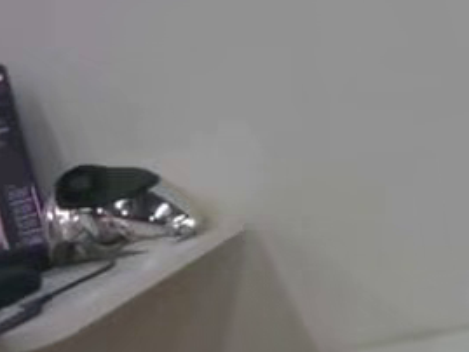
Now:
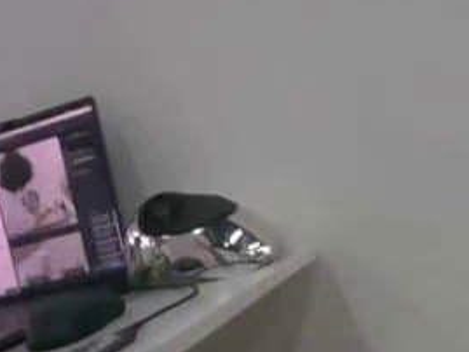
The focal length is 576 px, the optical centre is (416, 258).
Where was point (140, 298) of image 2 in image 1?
[60, 273]
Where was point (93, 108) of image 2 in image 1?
[4, 78]
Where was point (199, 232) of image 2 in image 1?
[121, 206]
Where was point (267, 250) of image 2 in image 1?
[192, 222]
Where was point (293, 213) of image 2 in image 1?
[220, 185]
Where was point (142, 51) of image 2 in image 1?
[53, 18]
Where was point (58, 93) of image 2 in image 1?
out of view
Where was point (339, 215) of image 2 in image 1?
[265, 186]
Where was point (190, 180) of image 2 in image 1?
[112, 152]
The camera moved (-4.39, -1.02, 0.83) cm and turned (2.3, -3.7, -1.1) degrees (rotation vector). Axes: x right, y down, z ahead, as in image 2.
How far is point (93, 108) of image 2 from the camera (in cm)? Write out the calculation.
In image 1: (4, 78)
Lens distortion: too large to triangulate
Depth ≈ 73.4 cm
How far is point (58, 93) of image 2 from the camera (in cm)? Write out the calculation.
In image 1: out of view, so can't triangulate
Depth ≈ 76.9 cm
